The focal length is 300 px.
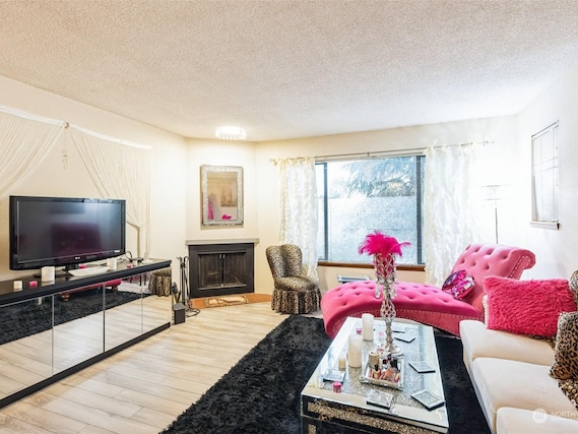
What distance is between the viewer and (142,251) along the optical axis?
3883mm

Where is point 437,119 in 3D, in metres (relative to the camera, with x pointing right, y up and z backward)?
(1.92, 1.26, -3.92)

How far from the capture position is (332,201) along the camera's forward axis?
4.77 m

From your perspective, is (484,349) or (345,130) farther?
(345,130)

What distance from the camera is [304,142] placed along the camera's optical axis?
478 cm

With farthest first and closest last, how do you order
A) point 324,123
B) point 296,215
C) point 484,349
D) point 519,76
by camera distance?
point 296,215
point 324,123
point 519,76
point 484,349

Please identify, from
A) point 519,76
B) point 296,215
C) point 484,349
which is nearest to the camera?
point 484,349

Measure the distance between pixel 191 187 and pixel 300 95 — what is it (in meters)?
2.51

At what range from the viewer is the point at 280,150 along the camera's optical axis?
4900mm

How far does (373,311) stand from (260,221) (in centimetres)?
266

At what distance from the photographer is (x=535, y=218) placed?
10.7ft

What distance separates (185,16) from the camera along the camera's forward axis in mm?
1761

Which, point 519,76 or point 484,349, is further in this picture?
point 519,76

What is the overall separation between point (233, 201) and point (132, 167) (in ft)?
5.30

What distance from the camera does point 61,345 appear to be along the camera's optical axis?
2.39 metres

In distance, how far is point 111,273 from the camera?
283cm

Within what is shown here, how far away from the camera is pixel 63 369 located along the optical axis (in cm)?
239

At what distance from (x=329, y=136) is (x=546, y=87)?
8.26 feet

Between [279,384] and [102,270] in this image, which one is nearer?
[279,384]

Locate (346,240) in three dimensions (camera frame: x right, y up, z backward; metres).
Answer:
(0.90, -0.36, -4.70)

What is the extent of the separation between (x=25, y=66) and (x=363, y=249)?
2967 mm

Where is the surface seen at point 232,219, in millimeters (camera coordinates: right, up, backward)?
(-933, -32, -4863)

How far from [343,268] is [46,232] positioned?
143 inches
